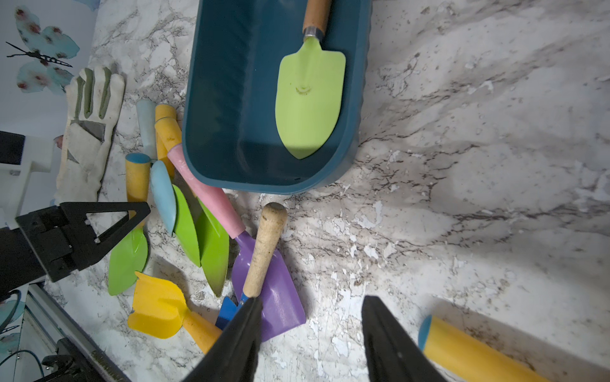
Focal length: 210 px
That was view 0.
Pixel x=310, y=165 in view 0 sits 209 mm from the camera.
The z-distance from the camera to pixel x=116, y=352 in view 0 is 325 mm.
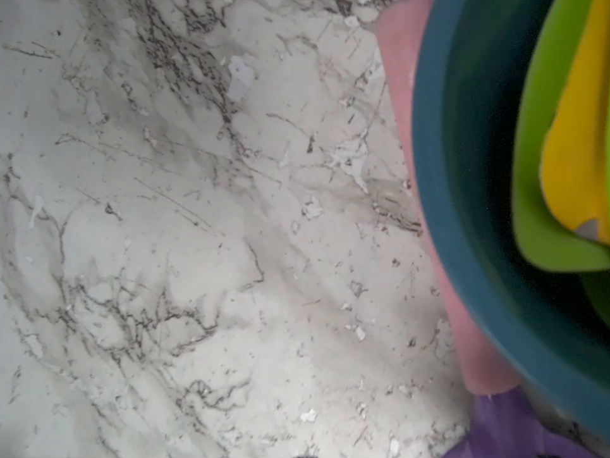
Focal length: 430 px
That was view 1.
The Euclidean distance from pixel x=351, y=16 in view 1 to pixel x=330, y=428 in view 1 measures 134 mm.
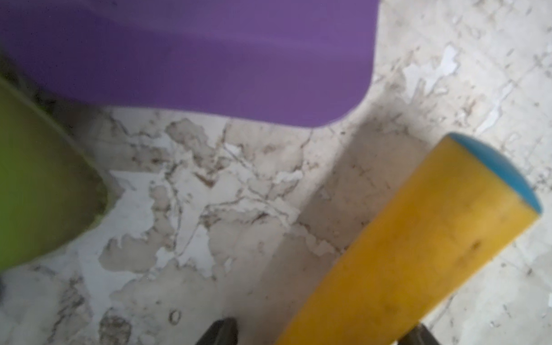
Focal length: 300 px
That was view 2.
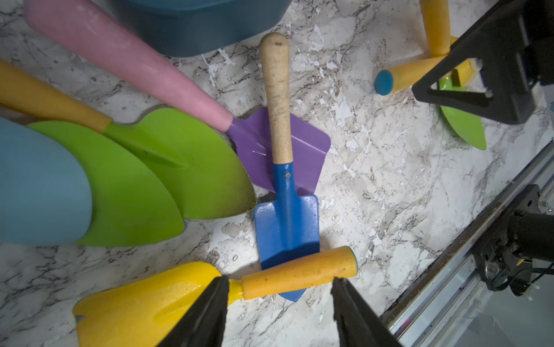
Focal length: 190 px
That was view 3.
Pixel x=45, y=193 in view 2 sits 73 mm from the camera.
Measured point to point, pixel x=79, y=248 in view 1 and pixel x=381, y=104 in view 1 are 150 mm apart.
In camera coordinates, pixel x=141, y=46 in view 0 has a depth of 370 mm.
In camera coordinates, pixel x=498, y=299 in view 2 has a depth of 101 mm.
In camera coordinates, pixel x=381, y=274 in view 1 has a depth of 139 mm.
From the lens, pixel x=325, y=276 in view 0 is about 198 mm away.
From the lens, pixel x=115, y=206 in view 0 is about 244 mm away.
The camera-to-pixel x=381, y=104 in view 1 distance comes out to 145 mm.
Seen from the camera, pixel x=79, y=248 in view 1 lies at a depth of 218 mm.
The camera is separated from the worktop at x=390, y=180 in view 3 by 235 mm.
